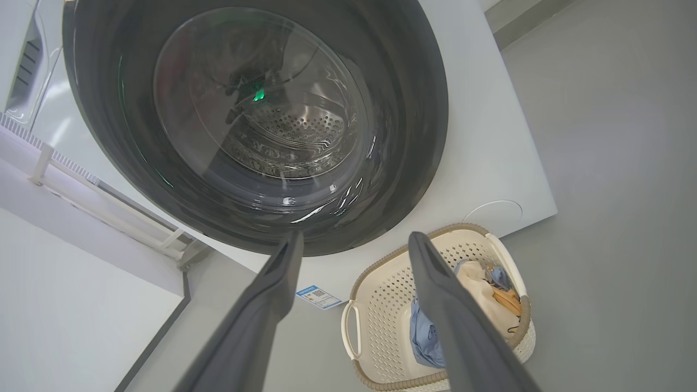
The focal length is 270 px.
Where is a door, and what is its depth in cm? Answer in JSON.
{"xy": [414, 108], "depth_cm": 30.3}
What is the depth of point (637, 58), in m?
0.561
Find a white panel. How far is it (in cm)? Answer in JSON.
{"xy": [65, 293], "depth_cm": 108.9}
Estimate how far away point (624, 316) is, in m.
0.339
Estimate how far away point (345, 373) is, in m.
0.560
